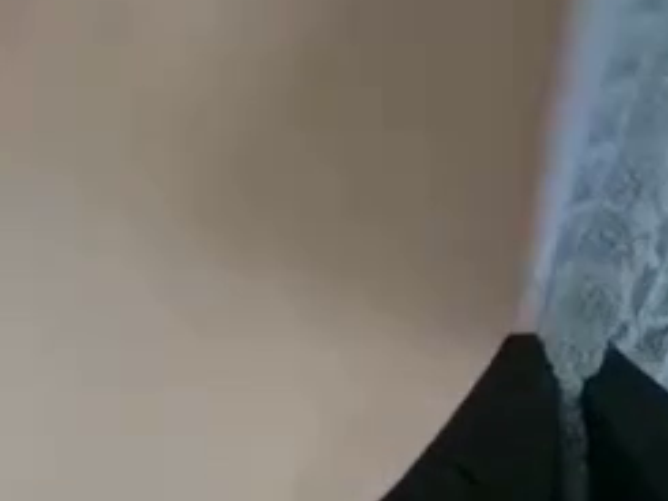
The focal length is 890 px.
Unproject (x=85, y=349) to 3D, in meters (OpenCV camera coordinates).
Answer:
(-0.045, 0.018, 0.174)

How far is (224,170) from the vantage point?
0.170m

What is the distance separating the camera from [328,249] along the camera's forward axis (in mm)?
180

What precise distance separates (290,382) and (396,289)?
2.9cm

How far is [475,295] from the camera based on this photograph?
0.190m

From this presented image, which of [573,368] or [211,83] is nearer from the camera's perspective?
[573,368]

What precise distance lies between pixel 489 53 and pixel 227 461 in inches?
3.87

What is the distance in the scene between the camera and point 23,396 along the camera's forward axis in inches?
6.80

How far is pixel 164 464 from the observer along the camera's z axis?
18.3cm

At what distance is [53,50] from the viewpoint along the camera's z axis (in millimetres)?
158

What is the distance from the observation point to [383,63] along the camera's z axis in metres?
0.172

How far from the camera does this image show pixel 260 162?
0.562 ft

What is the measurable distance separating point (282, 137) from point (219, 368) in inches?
1.87

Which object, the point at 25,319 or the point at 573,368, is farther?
the point at 25,319

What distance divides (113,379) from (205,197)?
0.039m

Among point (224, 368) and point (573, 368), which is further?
point (224, 368)

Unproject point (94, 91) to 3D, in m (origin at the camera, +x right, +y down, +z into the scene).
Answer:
(-0.041, -0.028, 0.161)

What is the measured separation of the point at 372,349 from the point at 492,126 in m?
0.053

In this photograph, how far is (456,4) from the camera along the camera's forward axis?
17.2 cm

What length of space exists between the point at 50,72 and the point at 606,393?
0.375ft

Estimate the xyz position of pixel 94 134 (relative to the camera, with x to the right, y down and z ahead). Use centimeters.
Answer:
(-4.1, -2.0, 16.3)
